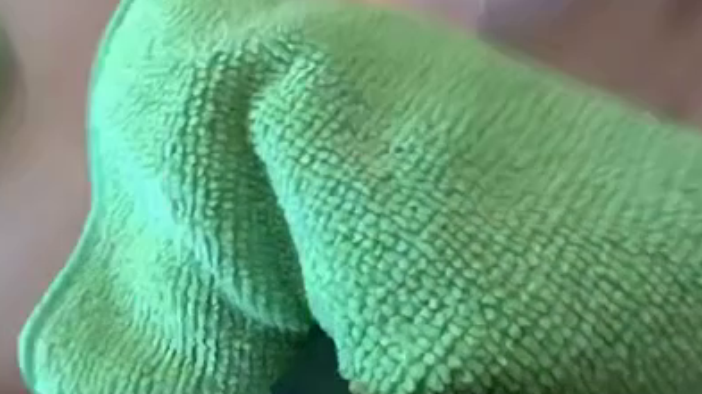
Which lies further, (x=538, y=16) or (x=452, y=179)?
(x=538, y=16)

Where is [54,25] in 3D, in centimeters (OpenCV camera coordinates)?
(-15.3, -8.8, 29.4)

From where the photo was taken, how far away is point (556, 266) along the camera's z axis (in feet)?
0.267

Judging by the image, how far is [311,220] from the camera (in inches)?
3.42

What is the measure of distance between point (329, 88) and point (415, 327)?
0.131ft

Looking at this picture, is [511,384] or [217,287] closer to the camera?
[511,384]

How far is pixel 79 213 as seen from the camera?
280 millimetres

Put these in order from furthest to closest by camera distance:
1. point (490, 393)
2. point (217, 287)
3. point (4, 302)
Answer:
point (4, 302) → point (217, 287) → point (490, 393)

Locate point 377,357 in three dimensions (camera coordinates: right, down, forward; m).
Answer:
(0.004, 0.022, 0.077)

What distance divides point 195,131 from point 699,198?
0.256 ft

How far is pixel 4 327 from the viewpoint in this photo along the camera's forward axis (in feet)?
0.880

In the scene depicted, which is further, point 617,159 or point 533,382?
point 617,159

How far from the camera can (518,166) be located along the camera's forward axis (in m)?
0.093

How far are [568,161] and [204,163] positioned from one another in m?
0.058

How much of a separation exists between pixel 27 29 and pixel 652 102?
12.50 inches

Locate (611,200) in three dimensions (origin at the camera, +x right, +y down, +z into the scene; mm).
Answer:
(38, 1, 89)

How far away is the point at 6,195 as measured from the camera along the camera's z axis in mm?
279

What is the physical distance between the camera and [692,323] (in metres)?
0.080

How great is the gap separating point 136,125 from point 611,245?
79 millimetres

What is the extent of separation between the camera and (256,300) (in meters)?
0.092

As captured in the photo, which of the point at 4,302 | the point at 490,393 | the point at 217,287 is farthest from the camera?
the point at 4,302

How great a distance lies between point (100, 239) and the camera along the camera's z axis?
109mm
